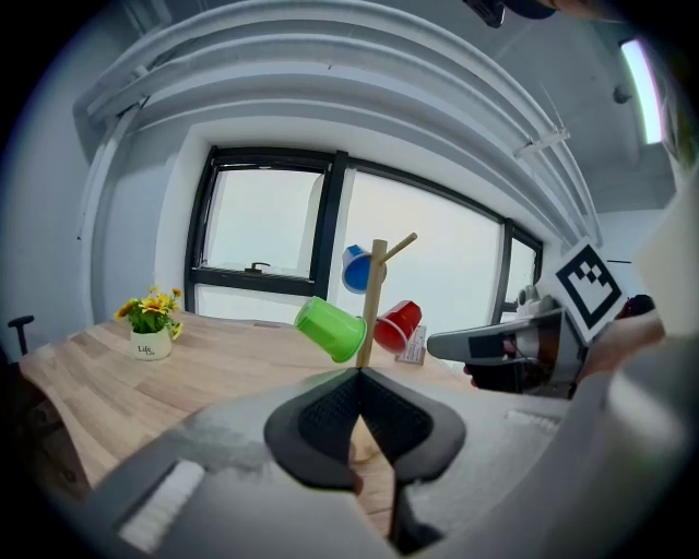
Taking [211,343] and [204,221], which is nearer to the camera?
[211,343]

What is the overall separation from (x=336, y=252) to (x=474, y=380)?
986 millimetres

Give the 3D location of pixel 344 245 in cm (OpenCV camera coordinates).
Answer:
(-5.8, -25.4, 106.6)

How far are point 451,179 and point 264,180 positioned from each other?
128.2 cm

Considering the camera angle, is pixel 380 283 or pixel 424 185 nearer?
pixel 380 283

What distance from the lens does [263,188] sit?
2.981 ft

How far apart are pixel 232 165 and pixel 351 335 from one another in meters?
1.330

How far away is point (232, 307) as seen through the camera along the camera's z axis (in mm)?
948

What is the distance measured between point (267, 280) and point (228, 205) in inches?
23.18

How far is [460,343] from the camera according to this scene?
0.133 meters

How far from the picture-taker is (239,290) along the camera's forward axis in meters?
0.942

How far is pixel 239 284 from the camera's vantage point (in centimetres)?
91.6

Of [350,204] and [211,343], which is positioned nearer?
[211,343]

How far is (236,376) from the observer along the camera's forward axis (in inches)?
12.96

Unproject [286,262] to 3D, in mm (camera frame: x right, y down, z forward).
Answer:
(-432, -137, 1019)

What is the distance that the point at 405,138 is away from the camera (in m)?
0.709

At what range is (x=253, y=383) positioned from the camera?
1.057ft
